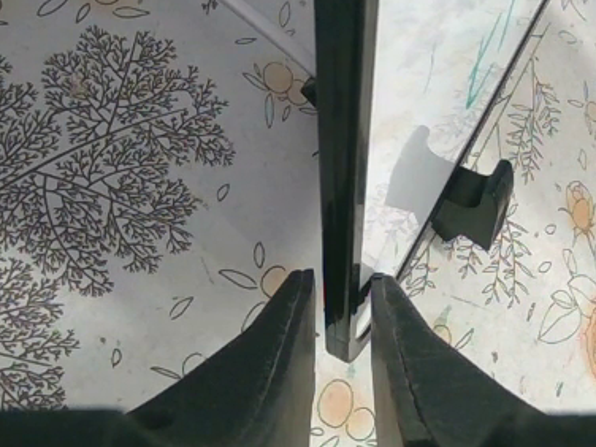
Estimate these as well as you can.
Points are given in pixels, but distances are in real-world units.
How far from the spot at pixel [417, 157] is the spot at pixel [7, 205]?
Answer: 93 millimeters
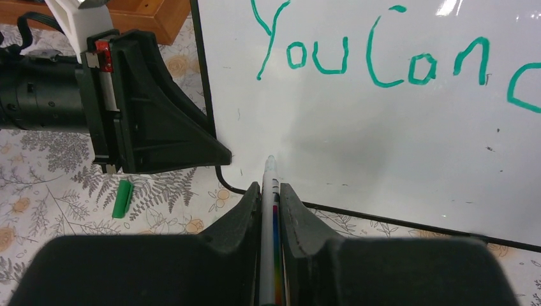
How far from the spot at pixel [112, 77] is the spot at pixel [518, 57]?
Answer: 247 millimeters
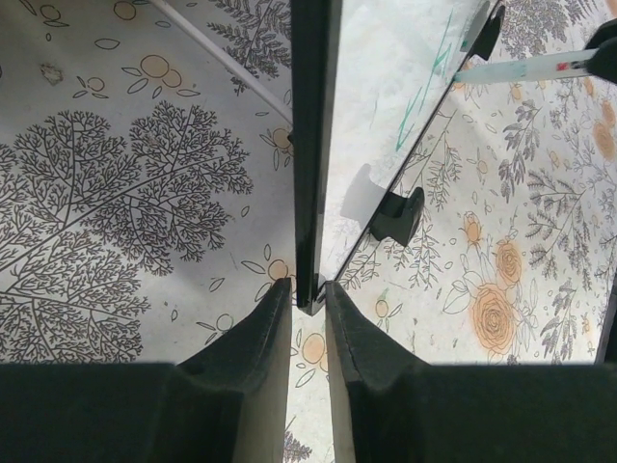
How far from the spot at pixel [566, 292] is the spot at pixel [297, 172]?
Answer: 293 millimeters
